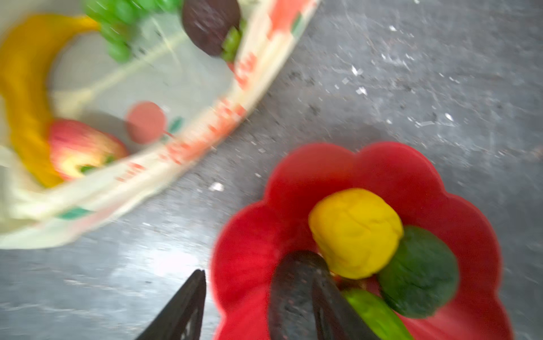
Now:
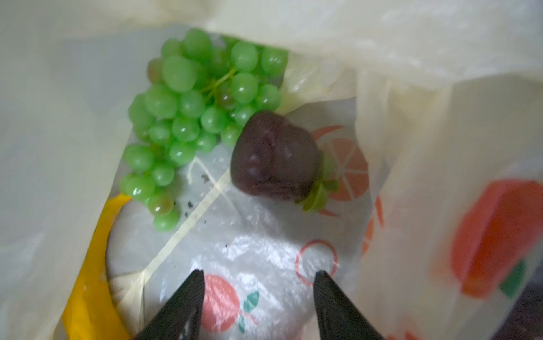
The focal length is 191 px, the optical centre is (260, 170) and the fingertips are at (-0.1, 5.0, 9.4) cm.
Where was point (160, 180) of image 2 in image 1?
[122, 14]
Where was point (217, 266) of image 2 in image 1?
[155, 98]
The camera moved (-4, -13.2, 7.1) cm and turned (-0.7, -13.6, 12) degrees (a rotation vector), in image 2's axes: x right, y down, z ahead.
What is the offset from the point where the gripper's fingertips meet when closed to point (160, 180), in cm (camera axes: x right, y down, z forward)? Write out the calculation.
Match in image 1: (122, 14)
Lens distortion: small, but non-square pixels can throw off triangulation
Estimated depth: about 14.9 cm
Right of the camera = (x - centre x) * depth / focal length = (160 - 260) * 14.9 / 191 = -7.8 cm
Down from the camera = (y - centre y) * depth / focal length = (180 - 170) * 14.9 / 191 = 0.8 cm
From the fingertips = (right, down, depth) - fingertips = (-7.8, 0.8, 14.9) - (-0.1, 5.0, 9.4) = (-7.7, -4.2, 5.5) cm
Is that point where the fingertips would close? no
